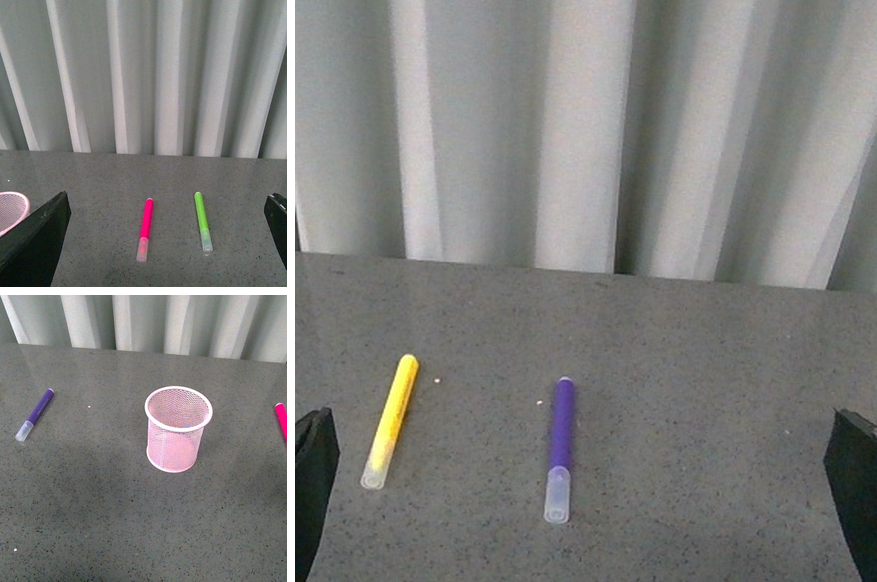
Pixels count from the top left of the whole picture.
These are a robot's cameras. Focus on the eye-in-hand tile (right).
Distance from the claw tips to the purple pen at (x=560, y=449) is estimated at 34.0 centimeters.
